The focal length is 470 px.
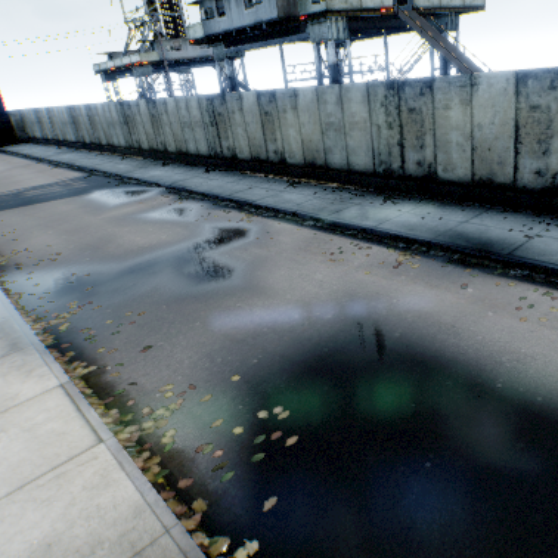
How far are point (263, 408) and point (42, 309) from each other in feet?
22.5

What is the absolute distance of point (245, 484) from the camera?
5564 mm

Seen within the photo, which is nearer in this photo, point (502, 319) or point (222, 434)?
point (222, 434)

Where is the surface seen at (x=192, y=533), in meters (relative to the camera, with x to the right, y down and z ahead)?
(-0.84, 2.58, 5.10)

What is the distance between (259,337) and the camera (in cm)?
849

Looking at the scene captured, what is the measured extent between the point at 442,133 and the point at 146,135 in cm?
2093

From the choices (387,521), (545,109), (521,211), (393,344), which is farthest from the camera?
(521,211)

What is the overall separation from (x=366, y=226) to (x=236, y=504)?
840 centimetres

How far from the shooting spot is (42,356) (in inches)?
348

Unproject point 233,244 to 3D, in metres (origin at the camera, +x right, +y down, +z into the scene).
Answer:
(-1.17, -0.99, 13.30)

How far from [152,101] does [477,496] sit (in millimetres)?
26541

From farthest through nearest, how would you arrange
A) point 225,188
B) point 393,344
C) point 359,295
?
point 225,188
point 359,295
point 393,344

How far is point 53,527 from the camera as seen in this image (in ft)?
17.6

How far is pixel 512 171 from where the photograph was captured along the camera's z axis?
11.4m

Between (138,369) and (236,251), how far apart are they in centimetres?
514

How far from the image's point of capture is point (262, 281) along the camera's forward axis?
10.7m

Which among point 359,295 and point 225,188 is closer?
point 359,295

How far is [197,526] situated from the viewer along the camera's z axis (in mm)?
5209

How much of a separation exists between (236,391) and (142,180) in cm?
1882

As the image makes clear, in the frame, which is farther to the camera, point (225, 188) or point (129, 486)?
point (225, 188)

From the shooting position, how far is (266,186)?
18325 mm

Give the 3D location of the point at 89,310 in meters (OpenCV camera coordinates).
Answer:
(-3.98, 0.65, 10.80)

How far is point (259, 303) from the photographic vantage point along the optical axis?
9.70 meters
